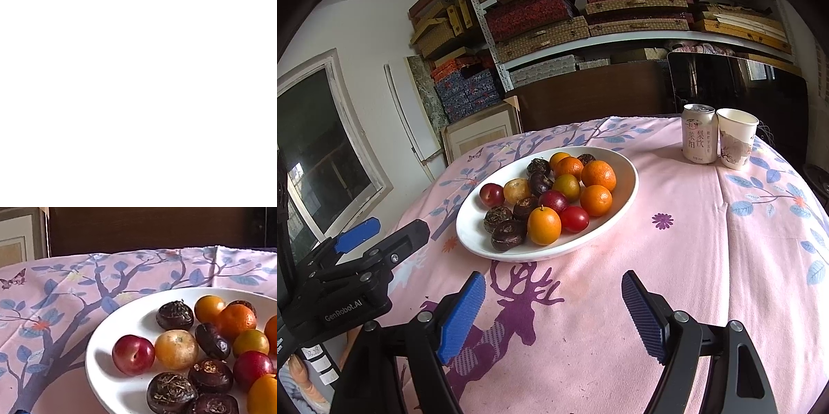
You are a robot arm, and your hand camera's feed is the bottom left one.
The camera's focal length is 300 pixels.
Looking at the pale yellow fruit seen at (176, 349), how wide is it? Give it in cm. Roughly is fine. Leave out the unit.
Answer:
4
